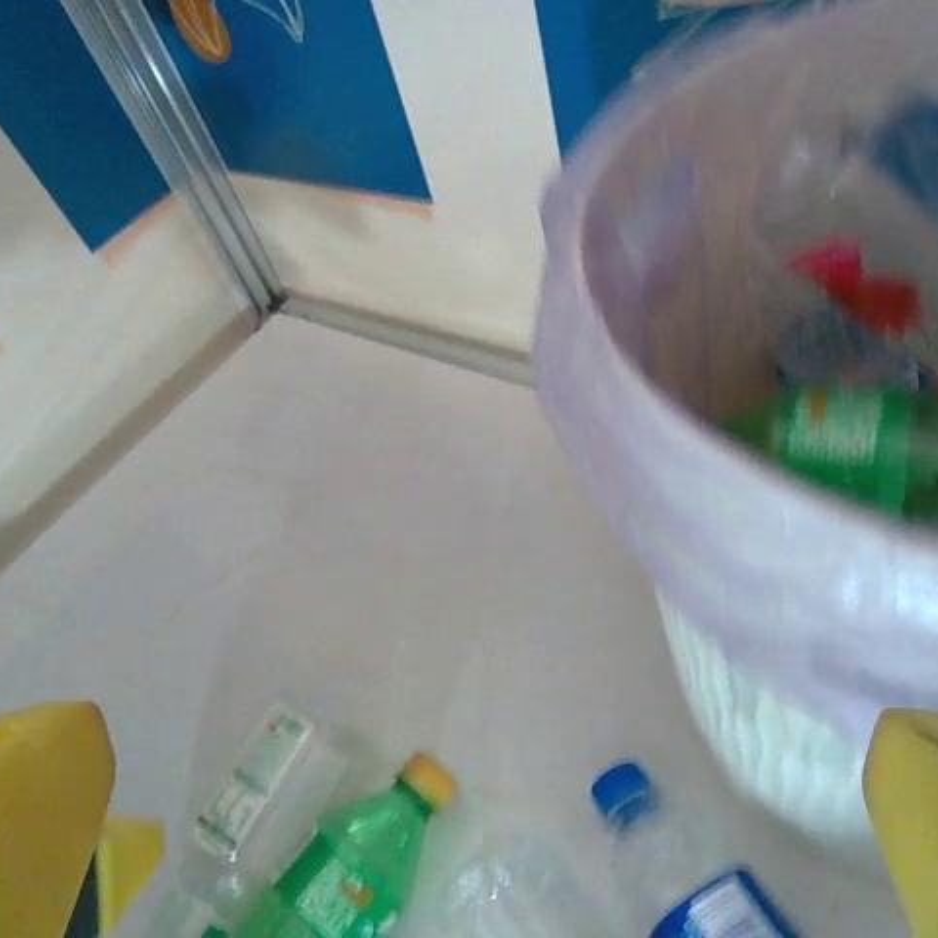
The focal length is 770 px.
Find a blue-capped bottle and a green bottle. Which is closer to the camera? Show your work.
Blue-capped bottle: pixel (688, 899), depth ≈ 32.2 cm
Green bottle: pixel (346, 888), depth ≈ 35.5 cm
Comparison: 32.2 < 35.5
Answer: blue-capped bottle
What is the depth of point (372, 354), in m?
0.70
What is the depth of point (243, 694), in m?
0.50
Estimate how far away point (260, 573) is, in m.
0.56
